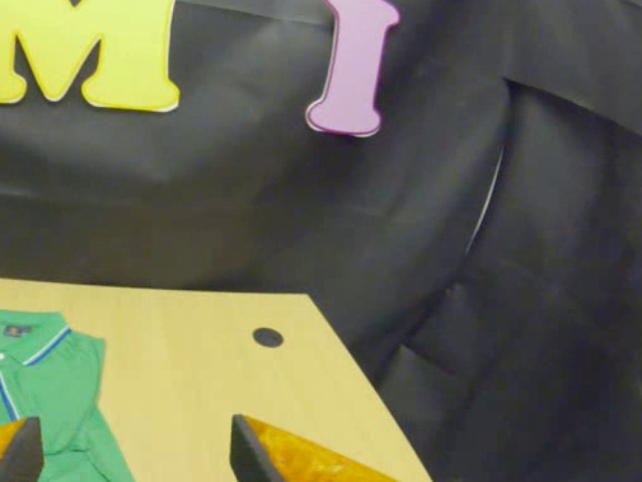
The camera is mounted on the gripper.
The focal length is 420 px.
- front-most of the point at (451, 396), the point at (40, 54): the point at (40, 54)
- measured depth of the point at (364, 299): 94 centimetres
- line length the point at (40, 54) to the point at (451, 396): 115 centimetres
